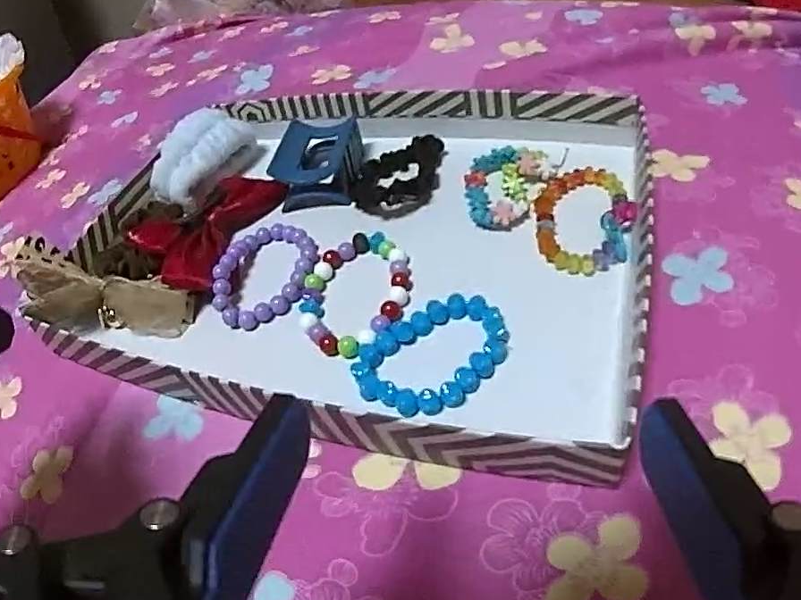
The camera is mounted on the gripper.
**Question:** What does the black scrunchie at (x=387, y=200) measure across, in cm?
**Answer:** 5.7 centimeters

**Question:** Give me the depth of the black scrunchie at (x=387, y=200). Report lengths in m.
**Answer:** 0.304 meters

